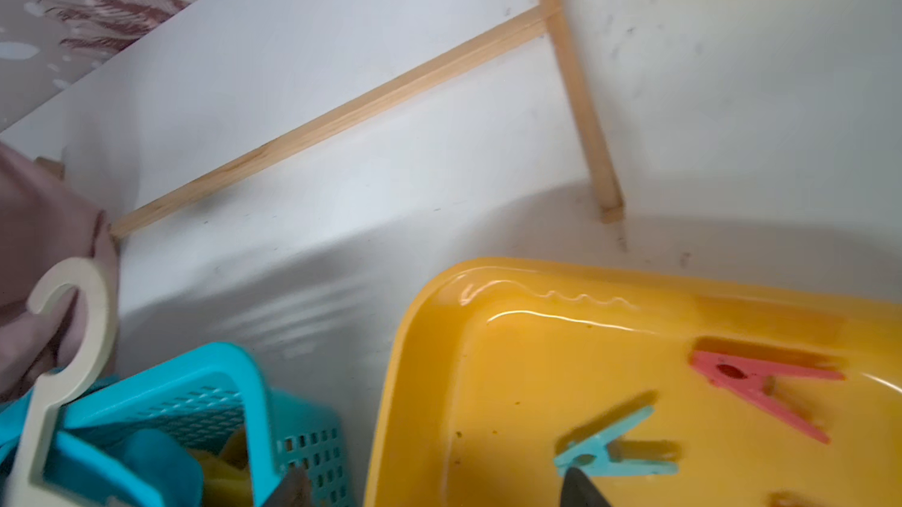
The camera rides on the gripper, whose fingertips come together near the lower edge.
<question>If the gripper were to line up with the red clothespin at column 740, row 374, would it shift left or right?</question>
<answer>right</answer>
<question>How much does the wrist need to advance for the fingertips to be even with the red clothespin at column 740, row 374, in mm? A rough figure will do.</question>
<answer>86 mm</answer>
